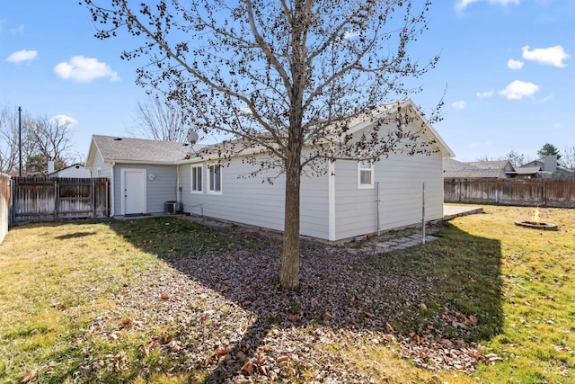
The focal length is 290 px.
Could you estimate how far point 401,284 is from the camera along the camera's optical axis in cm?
484

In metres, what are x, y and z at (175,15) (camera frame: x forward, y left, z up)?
(3.83, 1.47, 2.31)

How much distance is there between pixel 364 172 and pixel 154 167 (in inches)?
416

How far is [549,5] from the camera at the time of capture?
25.4ft

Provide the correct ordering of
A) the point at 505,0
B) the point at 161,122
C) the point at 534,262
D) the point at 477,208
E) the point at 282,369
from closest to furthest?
the point at 282,369, the point at 534,262, the point at 505,0, the point at 477,208, the point at 161,122

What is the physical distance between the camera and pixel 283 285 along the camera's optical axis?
4.37 meters

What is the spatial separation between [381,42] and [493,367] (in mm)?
4121

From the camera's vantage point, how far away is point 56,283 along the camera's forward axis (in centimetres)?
463

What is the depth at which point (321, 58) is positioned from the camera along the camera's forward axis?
4.36 m

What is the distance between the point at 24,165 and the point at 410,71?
128 feet

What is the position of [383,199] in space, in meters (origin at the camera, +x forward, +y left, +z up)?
(8.83, -2.89, -0.22)

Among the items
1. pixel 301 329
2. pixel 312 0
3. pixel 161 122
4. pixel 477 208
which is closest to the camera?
pixel 301 329

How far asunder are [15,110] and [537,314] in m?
39.4

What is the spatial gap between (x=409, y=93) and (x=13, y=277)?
23.2ft

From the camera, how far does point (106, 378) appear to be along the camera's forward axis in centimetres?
245

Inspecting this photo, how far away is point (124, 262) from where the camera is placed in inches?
231

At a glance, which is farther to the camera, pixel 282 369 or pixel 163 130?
pixel 163 130

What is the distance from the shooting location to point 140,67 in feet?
11.7

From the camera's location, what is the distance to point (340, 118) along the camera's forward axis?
4.27m

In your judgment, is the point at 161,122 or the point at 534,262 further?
the point at 161,122

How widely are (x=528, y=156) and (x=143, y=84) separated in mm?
63886

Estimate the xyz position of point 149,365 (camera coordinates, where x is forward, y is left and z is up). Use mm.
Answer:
(2623, 1236, -1554)

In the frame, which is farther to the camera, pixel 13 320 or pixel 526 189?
pixel 526 189
